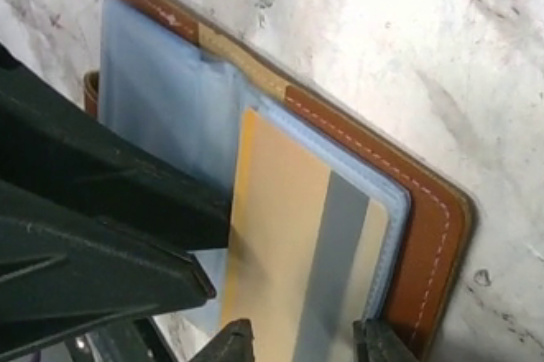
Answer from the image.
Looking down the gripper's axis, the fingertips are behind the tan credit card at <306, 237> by 2.1 cm.
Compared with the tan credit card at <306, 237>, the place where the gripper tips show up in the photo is lower.
